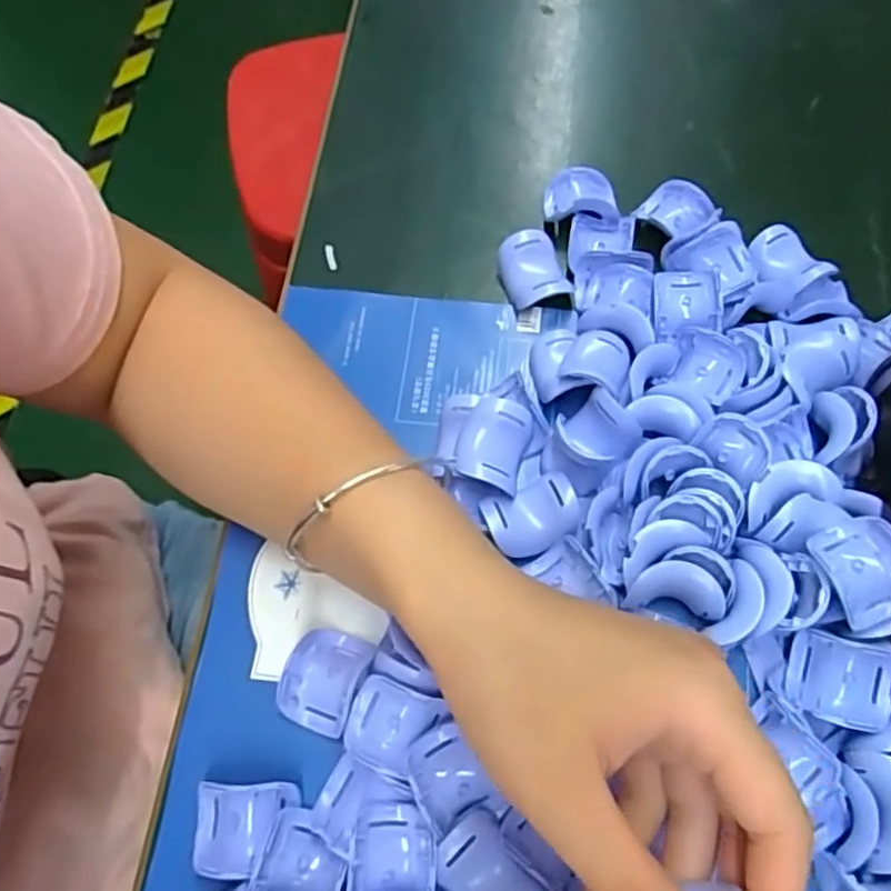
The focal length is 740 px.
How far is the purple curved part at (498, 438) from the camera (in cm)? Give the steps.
Edges: (507, 398), (481, 481)
Physical size ≈ 3.7 cm
Size in pixels = √((507 - 481)² + (481 - 398)²) = 87 px
Depth = focal length · physical size / size in pixels = 740 · 3.7 / 87 = 31.5 cm
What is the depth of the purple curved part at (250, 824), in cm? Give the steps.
Edges: (197, 805), (300, 805)
Physical size ≈ 3.8 cm
Size in pixels = 300 - 197 = 103 px
Depth = focal length · physical size / size in pixels = 740 · 3.8 / 103 = 27.3 cm
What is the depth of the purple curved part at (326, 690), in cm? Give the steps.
Edges: (341, 631), (302, 727)
Physical size ≈ 4.0 cm
Size in pixels = √((341 - 302)² + (727 - 631)²) = 104 px
Depth = focal length · physical size / size in pixels = 740 · 4.0 / 104 = 28.5 cm
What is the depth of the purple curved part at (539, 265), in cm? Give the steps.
Edges: (512, 233), (543, 301)
Physical size ≈ 3.7 cm
Size in pixels = √((543 - 512)² + (301 - 233)²) = 75 px
Depth = focal length · physical size / size in pixels = 740 · 3.7 / 75 = 36.5 cm
